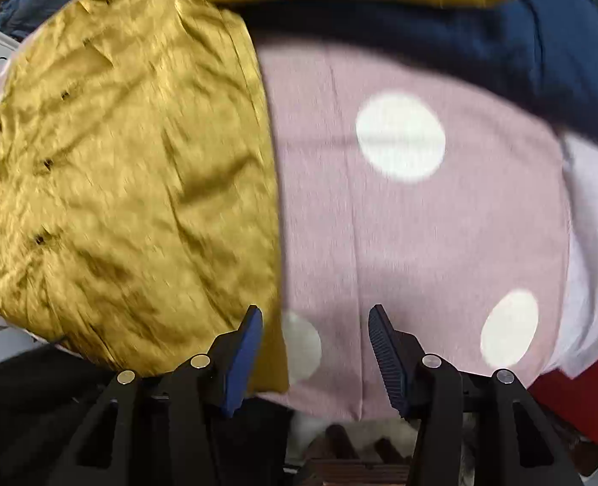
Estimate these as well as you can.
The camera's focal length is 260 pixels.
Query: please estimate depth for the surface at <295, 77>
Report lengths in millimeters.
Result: 163 mm
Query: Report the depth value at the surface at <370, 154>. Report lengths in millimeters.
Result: 164 mm
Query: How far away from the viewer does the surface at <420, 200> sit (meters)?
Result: 0.16 m
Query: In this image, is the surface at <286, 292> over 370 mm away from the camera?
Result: no
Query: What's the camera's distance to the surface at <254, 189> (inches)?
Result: 6 in
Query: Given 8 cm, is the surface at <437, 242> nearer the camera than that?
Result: no
